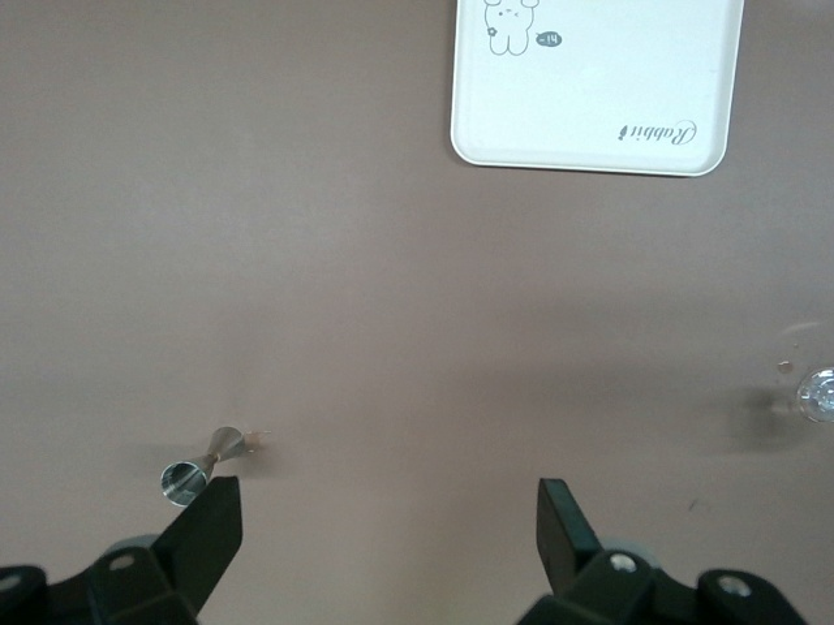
How much do the fingers need to go left or right to get in line with the jigger near (186,478) (centimeters)?
22.9 cm left.

How far away along the pointing direction is the jigger near (186,478) from the gripper fingertips (centimeters)?
Roughly 33.7 cm.

